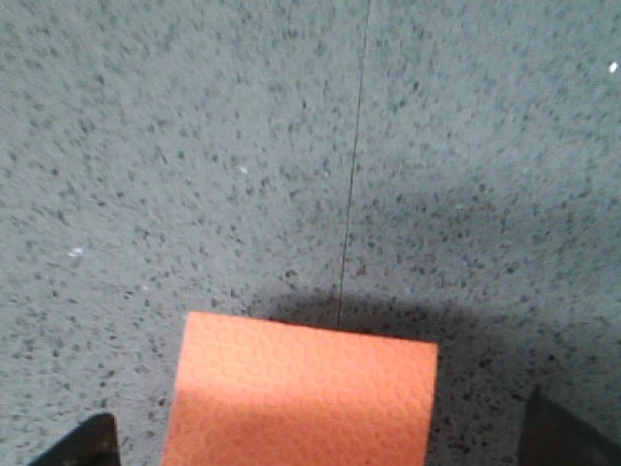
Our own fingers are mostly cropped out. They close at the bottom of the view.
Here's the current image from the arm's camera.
[request] the depth at the cube? Measure in cm.
[reply] Around 14.0 centimetres
[request] Where is the cube vertically relative to where my hand is pointing, in the wrist camera image? Measure in cm.
[reply] Down: 1.5 centimetres
[request] Give the lateral move that would center the gripper on the cube. Measure in cm.
[reply] Left: 0.6 centimetres
